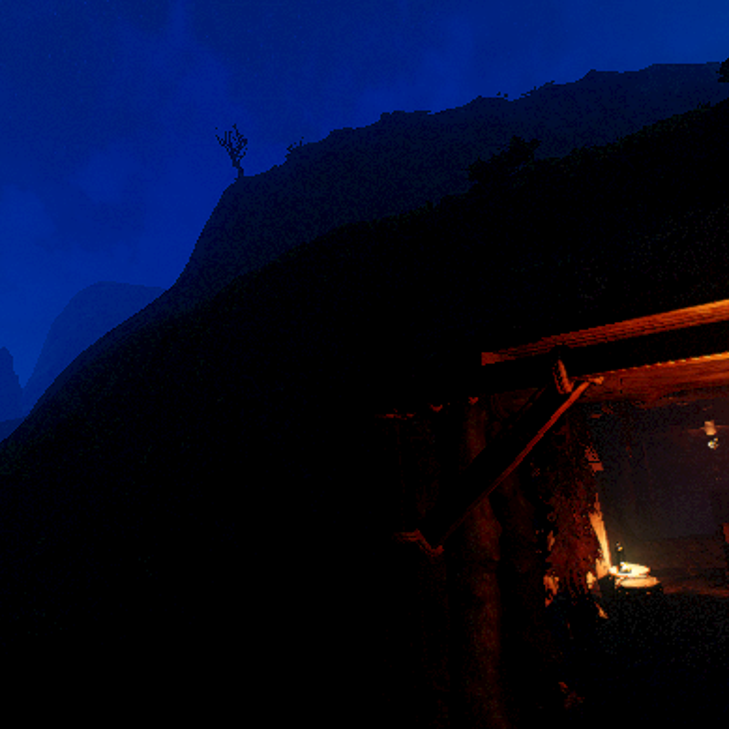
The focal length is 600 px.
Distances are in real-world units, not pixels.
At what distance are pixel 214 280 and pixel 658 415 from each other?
22788 mm

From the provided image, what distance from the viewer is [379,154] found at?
35.4 meters

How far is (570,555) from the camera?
8038 millimetres

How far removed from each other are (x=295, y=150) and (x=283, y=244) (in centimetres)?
942

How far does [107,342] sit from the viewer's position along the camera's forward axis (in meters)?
31.0

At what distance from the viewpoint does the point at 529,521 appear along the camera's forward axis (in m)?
6.63

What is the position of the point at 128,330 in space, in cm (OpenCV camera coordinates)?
(-1220, -174, 3012)

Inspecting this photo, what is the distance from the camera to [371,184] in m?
33.9

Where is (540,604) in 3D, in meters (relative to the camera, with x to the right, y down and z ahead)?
(1.87, 2.58, 6.51)

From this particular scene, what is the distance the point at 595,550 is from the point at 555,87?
36926 millimetres

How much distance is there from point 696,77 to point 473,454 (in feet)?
140

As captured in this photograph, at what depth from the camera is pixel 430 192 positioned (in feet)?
105

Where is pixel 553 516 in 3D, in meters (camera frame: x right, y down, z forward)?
(2.52, 2.05, 8.20)

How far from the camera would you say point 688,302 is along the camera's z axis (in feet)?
12.3

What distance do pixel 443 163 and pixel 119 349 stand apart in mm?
22945

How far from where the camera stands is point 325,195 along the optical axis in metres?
34.7

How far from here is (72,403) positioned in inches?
630
